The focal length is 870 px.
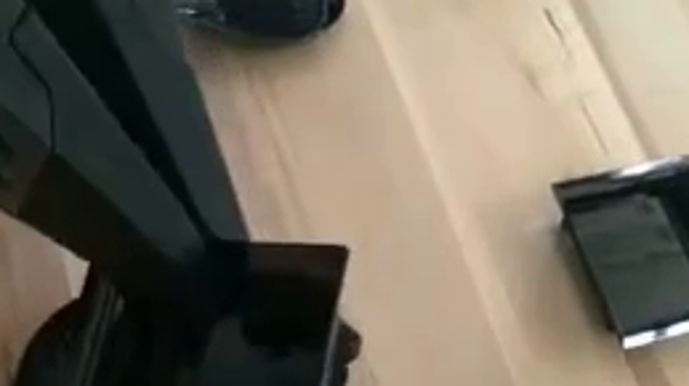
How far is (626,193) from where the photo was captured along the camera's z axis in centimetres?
33.1

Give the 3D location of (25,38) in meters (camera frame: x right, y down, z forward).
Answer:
(-0.044, -0.021, 0.117)

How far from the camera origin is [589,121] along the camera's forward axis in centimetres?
35.4

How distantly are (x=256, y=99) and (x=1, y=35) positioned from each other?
0.21 metres

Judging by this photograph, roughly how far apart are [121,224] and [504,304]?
0.672ft

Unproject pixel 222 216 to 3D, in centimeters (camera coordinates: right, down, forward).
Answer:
(-1.9, 0.4, 13.4)

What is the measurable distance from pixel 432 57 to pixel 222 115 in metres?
0.09

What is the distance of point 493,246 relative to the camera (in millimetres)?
316

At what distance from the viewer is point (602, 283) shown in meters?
0.31

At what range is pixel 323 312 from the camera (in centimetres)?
13.1

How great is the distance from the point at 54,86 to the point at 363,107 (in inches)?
8.54

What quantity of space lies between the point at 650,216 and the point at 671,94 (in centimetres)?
6.6

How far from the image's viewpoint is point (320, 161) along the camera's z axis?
0.32 metres

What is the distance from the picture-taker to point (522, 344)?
0.30 metres

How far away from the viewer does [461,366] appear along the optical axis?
291 millimetres

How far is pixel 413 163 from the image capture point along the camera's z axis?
32.4cm

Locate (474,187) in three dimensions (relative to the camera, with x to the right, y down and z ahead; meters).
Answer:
(0.046, -0.001, 0.326)

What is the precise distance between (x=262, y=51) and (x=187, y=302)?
0.689 ft
